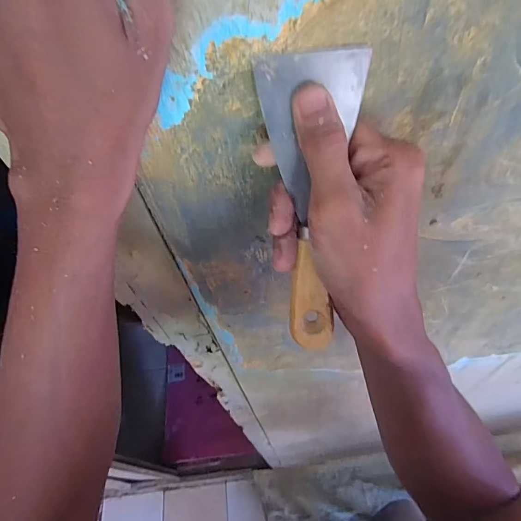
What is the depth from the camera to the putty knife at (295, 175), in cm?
20.8
